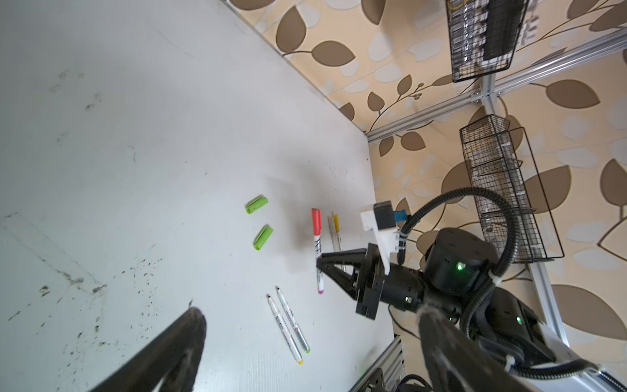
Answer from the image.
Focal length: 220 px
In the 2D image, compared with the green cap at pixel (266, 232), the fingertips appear lower.
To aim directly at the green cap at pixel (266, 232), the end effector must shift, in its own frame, down.
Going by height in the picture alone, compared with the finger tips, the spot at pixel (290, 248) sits higher.
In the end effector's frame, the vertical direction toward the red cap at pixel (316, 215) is down.
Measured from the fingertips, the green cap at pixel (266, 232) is 273 millimetres away.
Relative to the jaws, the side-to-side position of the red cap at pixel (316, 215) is 8 millimetres right.
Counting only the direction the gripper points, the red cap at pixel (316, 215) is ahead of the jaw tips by 275 millimetres.
